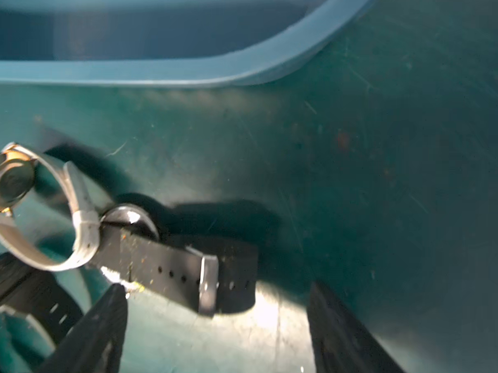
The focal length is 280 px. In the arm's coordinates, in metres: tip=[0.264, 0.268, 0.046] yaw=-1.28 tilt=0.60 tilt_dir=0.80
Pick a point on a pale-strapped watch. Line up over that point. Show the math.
Pale-strapped watch: pixel (37, 210)
Spot straight below the gripper: (217, 298)
Offset right in the image ≈ -0.120 m
Offset up in the image ≈ 0.019 m
Image right, in the arm's axes = (cos(yaw), sin(yaw)) = (cos(-1.28), sin(-1.28)) = (0.287, -0.958)
Image up, in the arm's axes = (-sin(yaw), cos(yaw)) = (0.958, 0.287)
Move = offset right × image right + offset up × image up = -0.120 × (0.287, -0.958) + 0.019 × (0.958, 0.287) = (-0.016, 0.120) m
Goal = tip + move = (0.264, 0.268) + (-0.016, 0.120) = (0.248, 0.388) m
Length of the move = √((-0.016)² + 0.120²) = 0.121 m
Lined up before moving (within 0.02 m)? 0.121 ≥ 0.02, so no
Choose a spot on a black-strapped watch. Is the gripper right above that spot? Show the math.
Black-strapped watch: pixel (175, 270)
Spot straight below the gripper: (217, 298)
Offset right in the image ≈ -0.019 m
Offset up in the image ≈ 0.007 m
Image right, in the arm's axes = (cos(yaw), sin(yaw)) = (cos(-1.28), sin(-1.28)) = (0.287, -0.958)
Image up, in the arm's axes = (-sin(yaw), cos(yaw)) = (0.958, 0.287)
Move = offset right × image right + offset up × image up = -0.019 × (0.287, -0.958) + 0.007 × (0.958, 0.287) = (0.001, 0.020) m
Goal = tip + move = (0.264, 0.268) + (0.001, 0.020) = (0.265, 0.288) m
Length of the move = √(0.001² + 0.020²) = 0.02002 m
Lined up (within 0.02 m)? 0.02002 ≥ 0.02, so no
